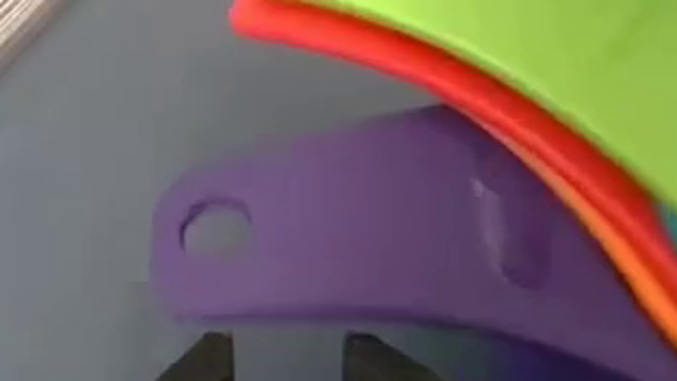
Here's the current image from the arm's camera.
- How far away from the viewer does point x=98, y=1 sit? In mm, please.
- About 198 millimetres from the camera.
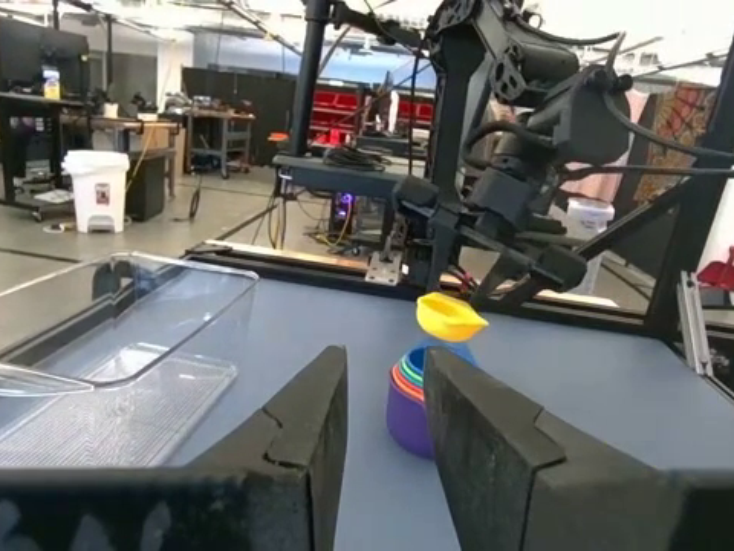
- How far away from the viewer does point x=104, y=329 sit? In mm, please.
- About 532 millimetres from the camera.
